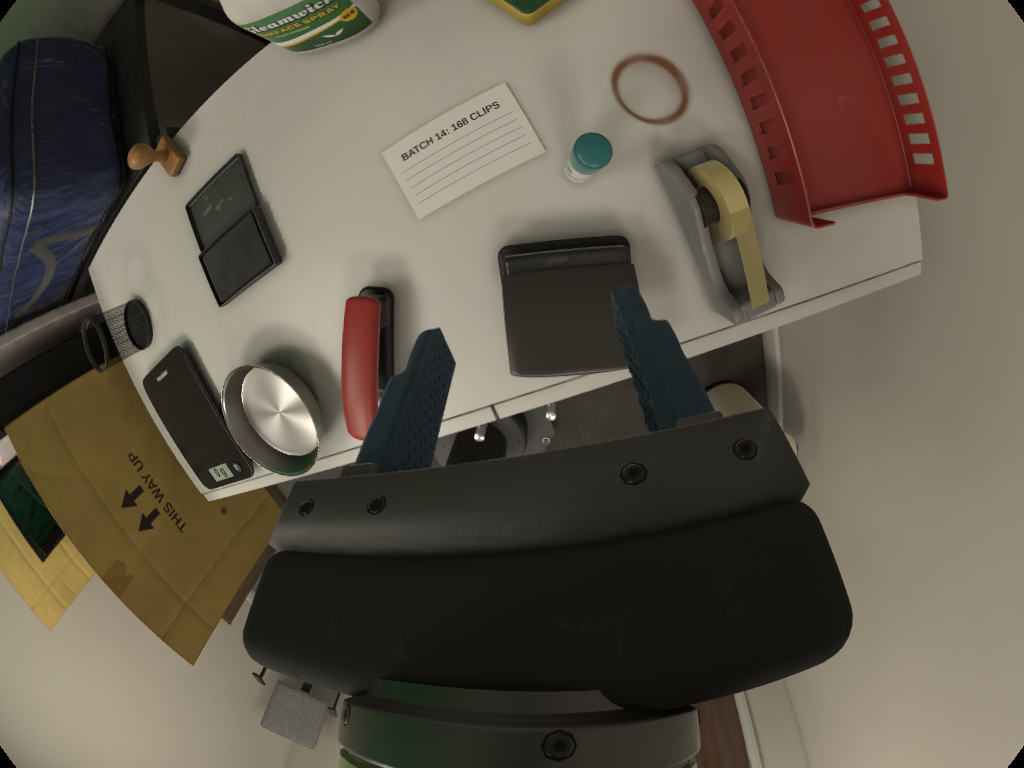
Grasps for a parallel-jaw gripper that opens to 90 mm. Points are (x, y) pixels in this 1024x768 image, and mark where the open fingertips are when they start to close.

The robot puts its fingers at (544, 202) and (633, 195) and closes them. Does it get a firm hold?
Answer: No

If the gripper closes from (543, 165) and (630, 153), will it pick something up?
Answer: Yes

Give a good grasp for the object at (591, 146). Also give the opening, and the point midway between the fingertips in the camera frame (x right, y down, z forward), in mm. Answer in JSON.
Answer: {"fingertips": [[560, 138], [613, 177]], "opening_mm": 46, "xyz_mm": [52, -156, 226]}

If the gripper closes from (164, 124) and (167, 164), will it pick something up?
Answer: No

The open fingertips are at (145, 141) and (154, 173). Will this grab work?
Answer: Yes

